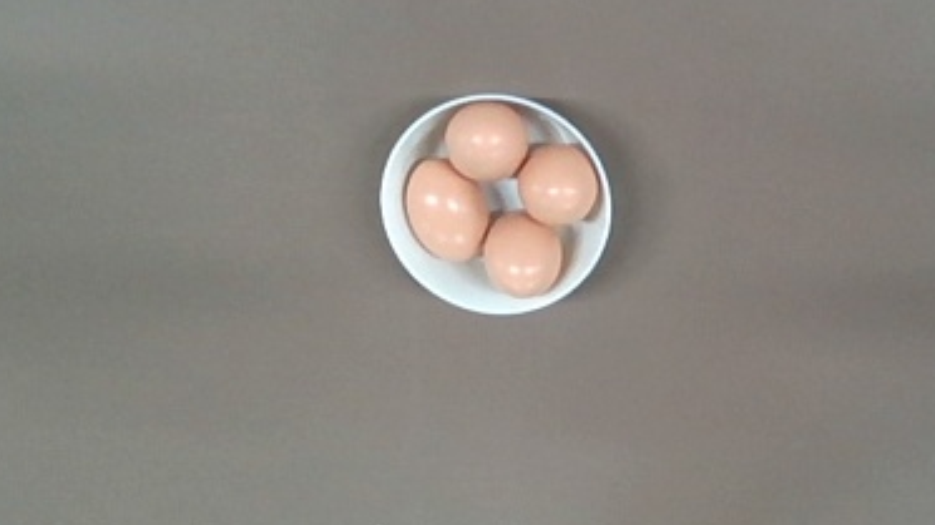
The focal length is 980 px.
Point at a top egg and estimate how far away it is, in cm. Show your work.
Pixel: (486, 134)
Edge pixels: (446, 140), (529, 140)
Span in pixels = 529 − 446 = 83 px
Real span ≈ 4.1 cm
Distance from the camera = focal length × real span / span in pixels = 980 × 4.1 / 83 = 48.4 cm
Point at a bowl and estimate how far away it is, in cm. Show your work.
Pixel: (458, 285)
Edge pixels: (380, 204), (612, 204)
Span in pixels = 612 − 380 = 232 px
Real span ≈ 12.1 cm
Distance from the camera = focal length × real span / span in pixels = 980 × 12.1 / 232 = 51.1 cm
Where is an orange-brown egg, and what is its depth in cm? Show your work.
Pixel: (559, 177)
Edge pixels: (557, 146), (557, 224)
Span in pixels = 224 − 146 = 78 px
Real span ≈ 3.9 cm
Distance from the camera = focal length × real span / span in pixels = 980 × 3.9 / 78 = 49.0 cm
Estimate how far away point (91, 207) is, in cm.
55.8
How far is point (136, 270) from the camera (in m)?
0.572
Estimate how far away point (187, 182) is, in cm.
55.1
